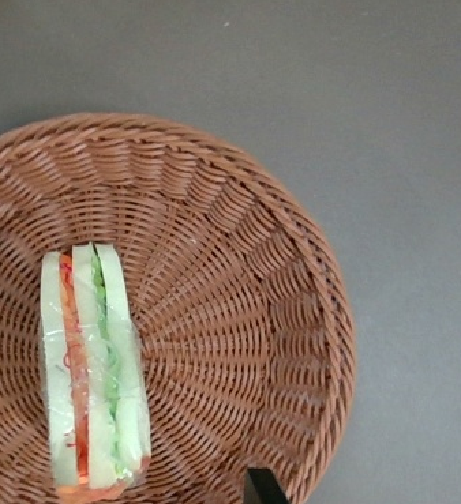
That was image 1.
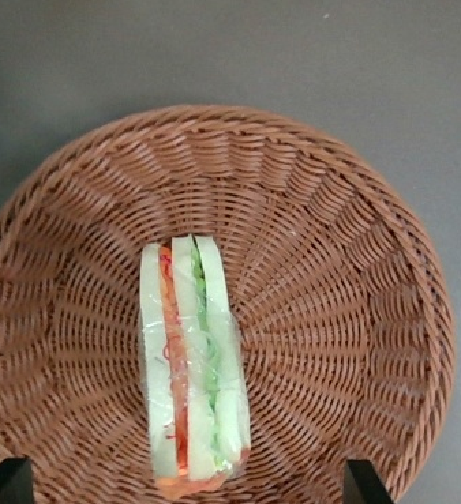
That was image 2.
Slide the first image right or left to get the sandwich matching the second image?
right
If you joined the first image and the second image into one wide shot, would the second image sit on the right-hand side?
no
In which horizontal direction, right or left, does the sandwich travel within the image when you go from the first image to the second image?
right
